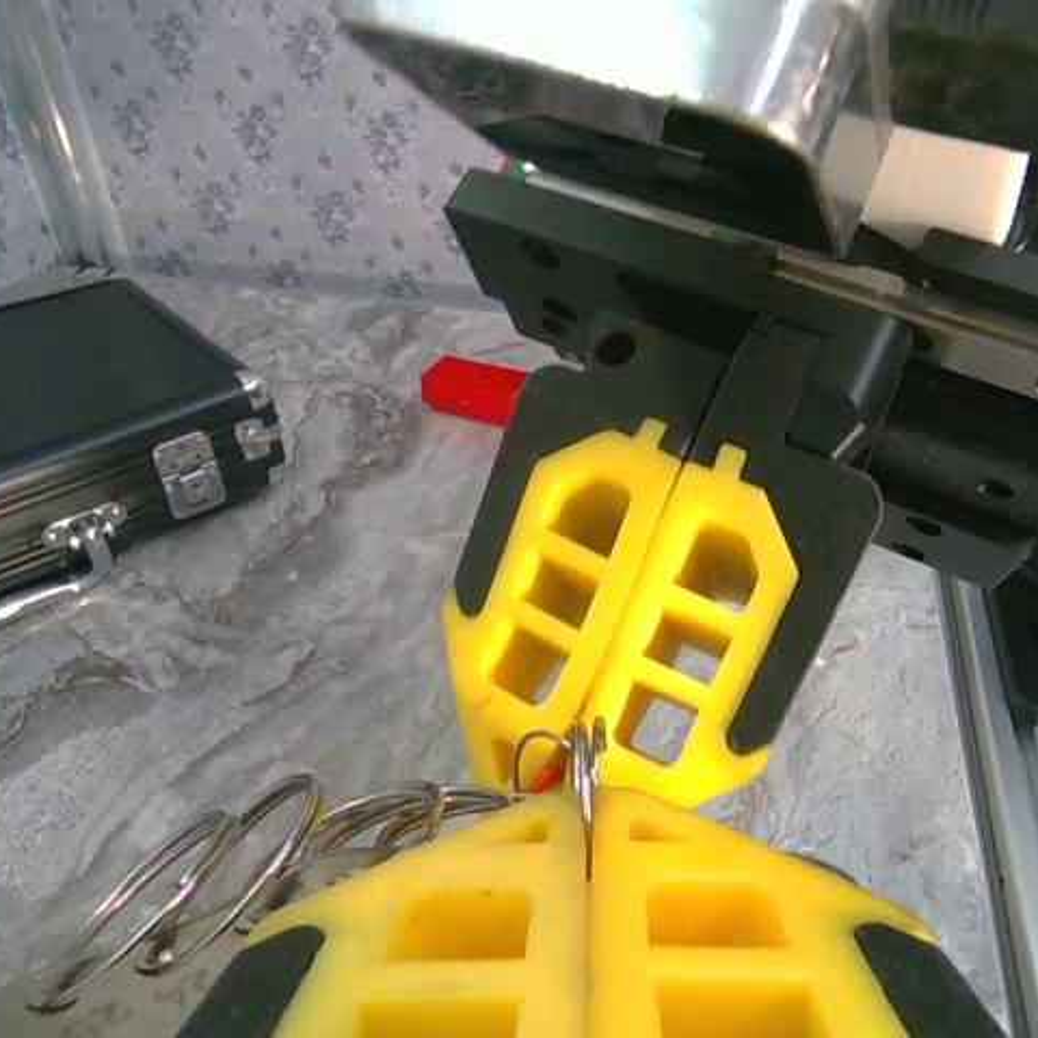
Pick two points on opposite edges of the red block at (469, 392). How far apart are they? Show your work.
Real span ≈ 3.5 cm
Edges: (464, 415), (476, 362)
Span in the image = √((476 - 464)² + (415 - 362)²) = 54 px
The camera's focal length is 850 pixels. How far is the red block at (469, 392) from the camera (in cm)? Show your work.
Distance from the camera = focal length · real span / span in the image = 850 · 3.5 / 54 = 55.1 cm
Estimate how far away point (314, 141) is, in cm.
69.4
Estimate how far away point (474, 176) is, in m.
0.128
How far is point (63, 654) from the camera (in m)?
0.364
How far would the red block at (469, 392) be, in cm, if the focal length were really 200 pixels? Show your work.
Distance from the camera = focal length · real span / span in the image = 200 · 3.5 / 54 = 13.0 cm
